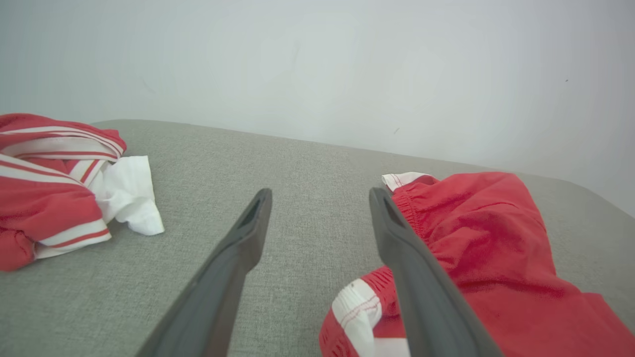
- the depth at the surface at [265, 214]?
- ~3.8 inches.
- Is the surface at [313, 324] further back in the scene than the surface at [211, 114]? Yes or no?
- No.
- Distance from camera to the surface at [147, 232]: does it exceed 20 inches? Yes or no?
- No.
